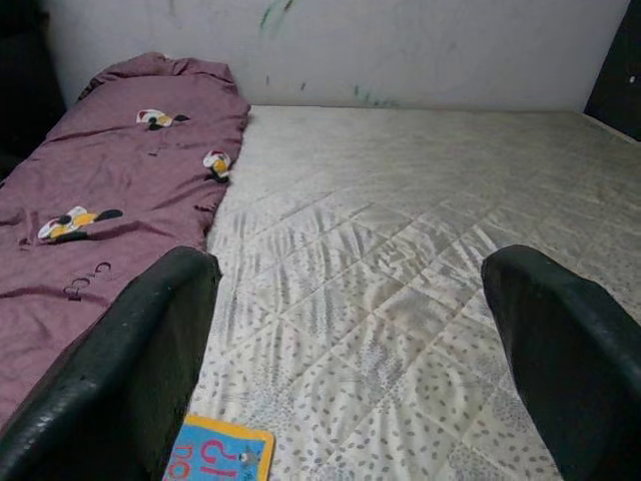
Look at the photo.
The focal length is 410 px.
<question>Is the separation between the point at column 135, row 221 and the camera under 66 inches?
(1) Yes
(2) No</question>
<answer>1</answer>
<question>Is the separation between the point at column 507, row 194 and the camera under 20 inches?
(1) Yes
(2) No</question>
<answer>2</answer>
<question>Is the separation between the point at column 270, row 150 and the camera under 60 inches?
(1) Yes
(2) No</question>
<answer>1</answer>
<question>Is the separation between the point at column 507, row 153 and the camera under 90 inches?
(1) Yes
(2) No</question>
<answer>1</answer>
